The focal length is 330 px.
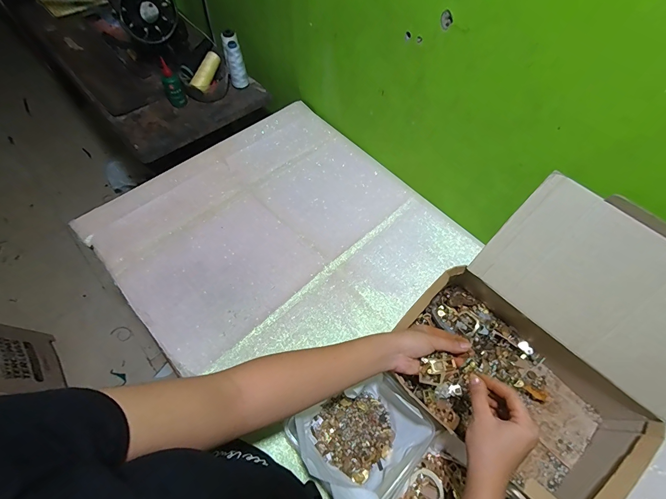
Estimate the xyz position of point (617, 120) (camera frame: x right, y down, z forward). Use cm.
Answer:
(34.8, -15.8, 39.8)

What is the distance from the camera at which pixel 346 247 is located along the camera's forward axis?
2.232 ft

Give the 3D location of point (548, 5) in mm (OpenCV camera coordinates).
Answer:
(261, -296, 396)

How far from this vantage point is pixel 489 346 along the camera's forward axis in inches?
21.45

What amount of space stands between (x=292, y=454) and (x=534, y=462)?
14.50 inches

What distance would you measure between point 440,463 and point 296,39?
0.911 meters

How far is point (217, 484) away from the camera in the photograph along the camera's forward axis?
28.7cm

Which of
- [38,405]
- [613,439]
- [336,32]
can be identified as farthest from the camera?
[336,32]

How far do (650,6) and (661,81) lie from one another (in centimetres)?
7.7

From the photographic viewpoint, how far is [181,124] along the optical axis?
0.853 meters

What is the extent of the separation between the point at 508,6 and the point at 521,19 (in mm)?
24

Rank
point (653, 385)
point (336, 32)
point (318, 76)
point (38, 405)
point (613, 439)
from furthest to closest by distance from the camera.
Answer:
point (318, 76) > point (336, 32) > point (613, 439) > point (653, 385) > point (38, 405)

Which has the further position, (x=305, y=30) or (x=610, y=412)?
(x=305, y=30)

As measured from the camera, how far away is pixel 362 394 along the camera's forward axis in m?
0.527

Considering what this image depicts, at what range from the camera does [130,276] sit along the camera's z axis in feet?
2.084

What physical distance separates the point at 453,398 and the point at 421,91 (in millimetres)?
519

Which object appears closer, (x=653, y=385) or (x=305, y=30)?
(x=653, y=385)

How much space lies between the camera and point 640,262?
0.437 meters

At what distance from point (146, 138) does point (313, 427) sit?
77.0 centimetres

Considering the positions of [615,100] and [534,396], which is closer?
[615,100]

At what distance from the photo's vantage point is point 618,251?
448mm

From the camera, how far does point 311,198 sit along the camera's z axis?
743mm

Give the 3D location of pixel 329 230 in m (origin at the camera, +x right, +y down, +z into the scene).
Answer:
(-0.008, -0.042, 0.702)
